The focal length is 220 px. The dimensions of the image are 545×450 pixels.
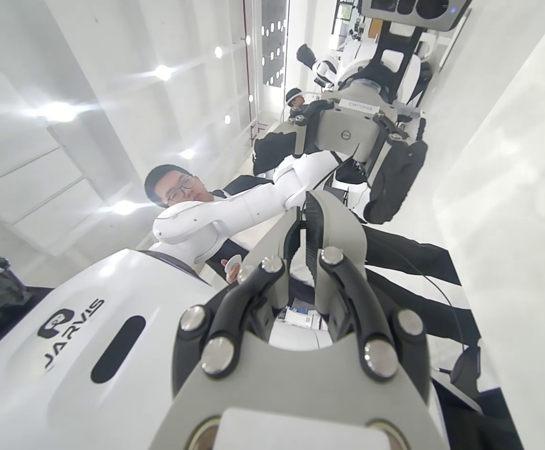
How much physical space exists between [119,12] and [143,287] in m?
5.190

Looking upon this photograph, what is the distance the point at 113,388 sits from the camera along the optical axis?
11.56 inches

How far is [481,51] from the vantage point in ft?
4.234

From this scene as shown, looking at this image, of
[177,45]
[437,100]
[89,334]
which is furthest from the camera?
[177,45]

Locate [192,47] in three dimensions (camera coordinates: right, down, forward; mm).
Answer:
(-1651, -3733, 4402)

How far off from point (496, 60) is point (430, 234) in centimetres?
125.4

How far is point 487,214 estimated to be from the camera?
29.9 cm

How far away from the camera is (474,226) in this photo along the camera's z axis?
32.2 centimetres

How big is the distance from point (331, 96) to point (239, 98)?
21.569ft

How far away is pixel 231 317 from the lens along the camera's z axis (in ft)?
0.242

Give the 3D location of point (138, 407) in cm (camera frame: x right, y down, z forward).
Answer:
(-14.9, 20.6, 29.2)

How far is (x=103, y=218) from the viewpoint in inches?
165.36

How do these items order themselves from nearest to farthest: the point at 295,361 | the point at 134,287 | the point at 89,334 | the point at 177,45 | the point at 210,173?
the point at 295,361
the point at 89,334
the point at 134,287
the point at 177,45
the point at 210,173

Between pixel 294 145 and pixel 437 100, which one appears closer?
pixel 294 145

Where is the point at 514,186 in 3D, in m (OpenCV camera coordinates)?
(0.351, -0.056, 0.260)

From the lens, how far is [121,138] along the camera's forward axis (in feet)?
13.258

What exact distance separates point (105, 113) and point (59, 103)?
19.96 inches

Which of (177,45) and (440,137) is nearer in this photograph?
(440,137)

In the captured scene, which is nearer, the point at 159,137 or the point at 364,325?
the point at 364,325

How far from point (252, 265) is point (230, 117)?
20.949 feet

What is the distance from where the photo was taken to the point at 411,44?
14.8cm

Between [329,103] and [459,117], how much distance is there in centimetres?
204.2

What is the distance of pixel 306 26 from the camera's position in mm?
4772
